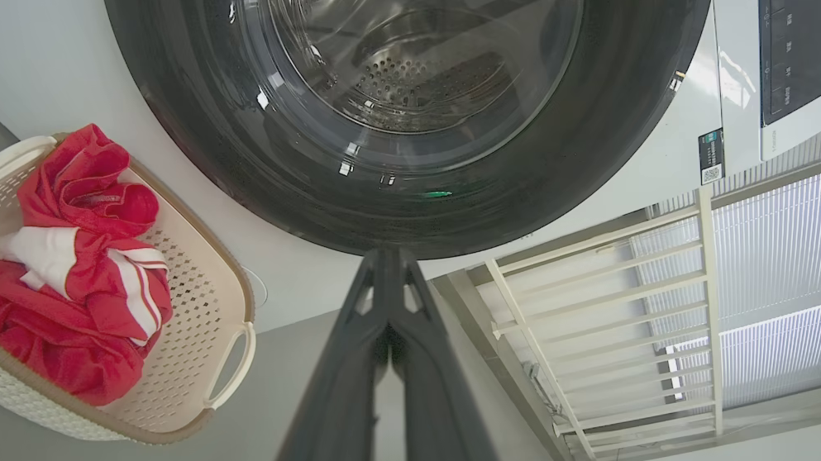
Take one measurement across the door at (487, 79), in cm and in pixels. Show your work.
Physical size: about 50.1 cm
Endpoints: (134, 79), (680, 79)
Apparent size = 680 - 134 = 546 px
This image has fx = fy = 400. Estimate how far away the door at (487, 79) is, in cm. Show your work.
Depth = focal length * physical size / apparent size = 400 * 50.1 / 546 = 36.7 cm
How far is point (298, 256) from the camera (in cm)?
49.8
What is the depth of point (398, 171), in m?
0.46
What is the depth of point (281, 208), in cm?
44.0
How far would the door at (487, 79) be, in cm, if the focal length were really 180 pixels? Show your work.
Depth = focal length * physical size / apparent size = 180 * 50.1 / 546 = 16.5 cm
